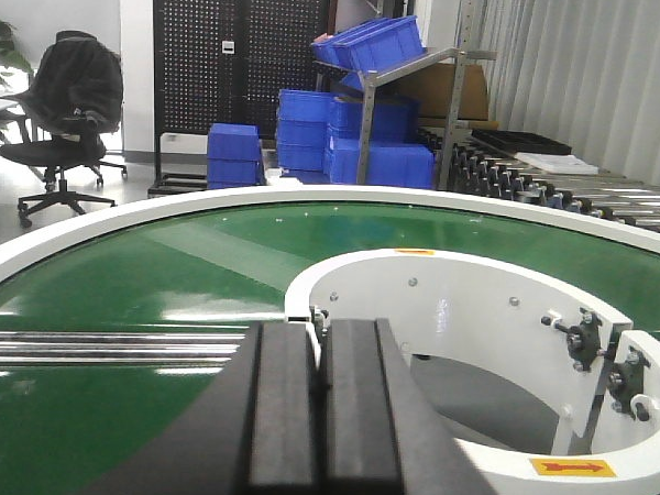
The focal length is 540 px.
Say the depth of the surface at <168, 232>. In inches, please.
Approximately 49.5 inches.
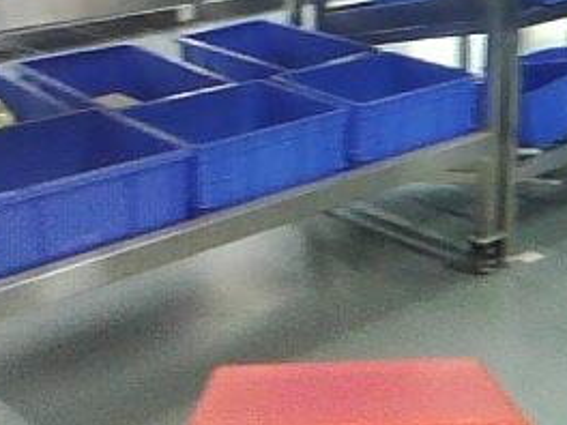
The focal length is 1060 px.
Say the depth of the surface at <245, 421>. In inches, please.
Approximately 3.7 inches.
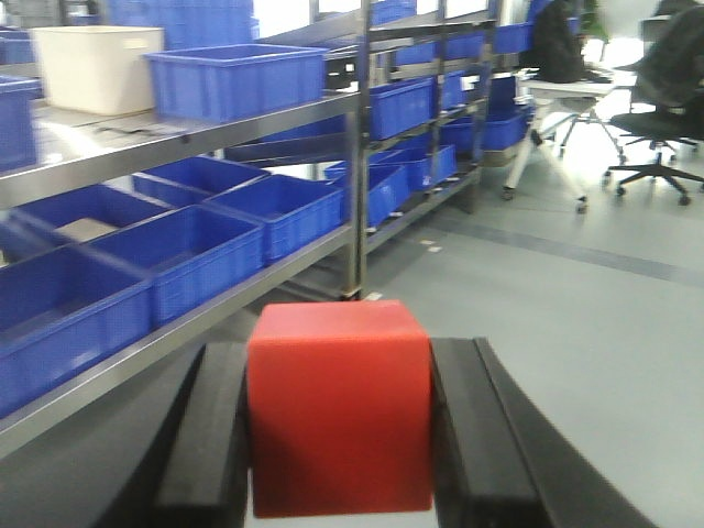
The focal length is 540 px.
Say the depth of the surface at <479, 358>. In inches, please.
Approximately 4.1 inches.
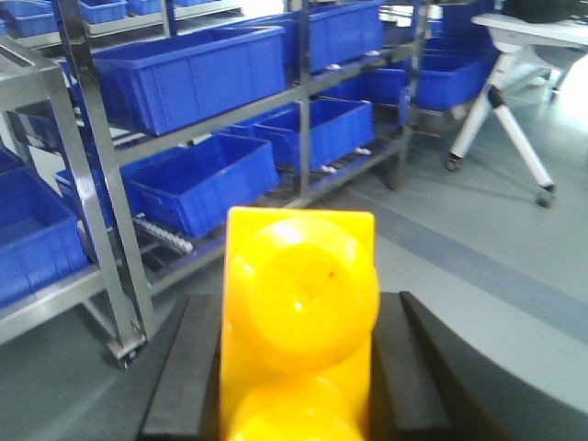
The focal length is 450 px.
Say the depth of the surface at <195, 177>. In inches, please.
Approximately 69.0 inches.
